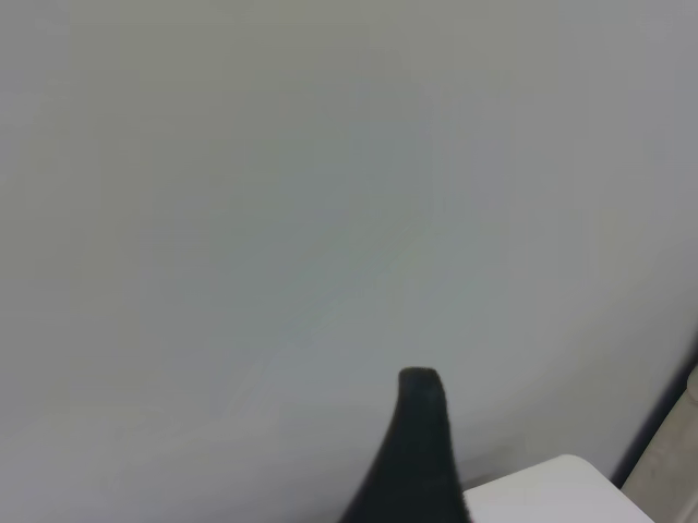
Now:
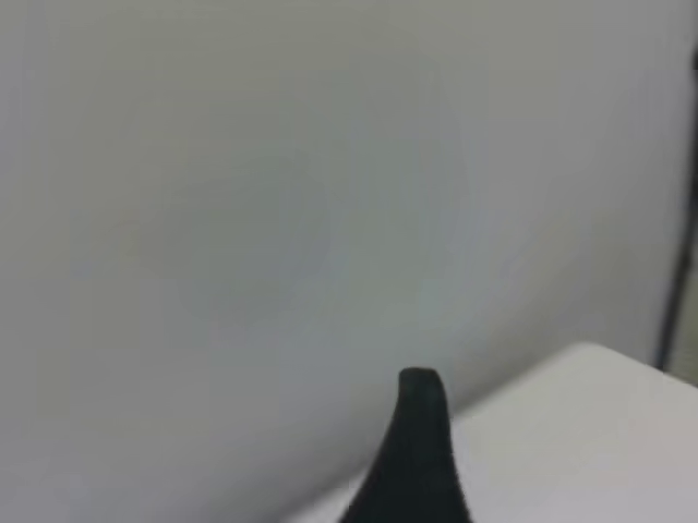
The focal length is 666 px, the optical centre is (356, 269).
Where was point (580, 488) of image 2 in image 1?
out of view
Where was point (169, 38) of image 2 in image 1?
out of view
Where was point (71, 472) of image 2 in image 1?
out of view
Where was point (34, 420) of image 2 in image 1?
out of view
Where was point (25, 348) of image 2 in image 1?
out of view
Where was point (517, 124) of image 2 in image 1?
[611, 202]
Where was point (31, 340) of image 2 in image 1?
out of view
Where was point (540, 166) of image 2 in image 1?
[611, 253]
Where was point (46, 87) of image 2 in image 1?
out of view
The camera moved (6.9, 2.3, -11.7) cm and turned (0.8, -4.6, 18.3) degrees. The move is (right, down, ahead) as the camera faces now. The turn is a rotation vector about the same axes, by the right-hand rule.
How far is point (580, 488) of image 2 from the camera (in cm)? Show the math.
Same point in image 1: out of view, so can't triangulate
Estimated depth: about 66.3 cm
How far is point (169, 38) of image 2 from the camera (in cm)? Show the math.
Same point in image 1: out of view, so can't triangulate
Estimated depth: about 41.2 cm
